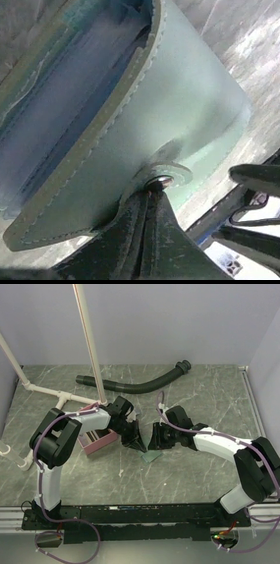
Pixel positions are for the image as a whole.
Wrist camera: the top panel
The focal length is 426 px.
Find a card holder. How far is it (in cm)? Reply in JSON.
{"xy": [183, 95], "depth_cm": 12.2}
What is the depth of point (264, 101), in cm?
27.2
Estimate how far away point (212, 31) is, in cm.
15.6
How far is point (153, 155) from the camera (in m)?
0.13
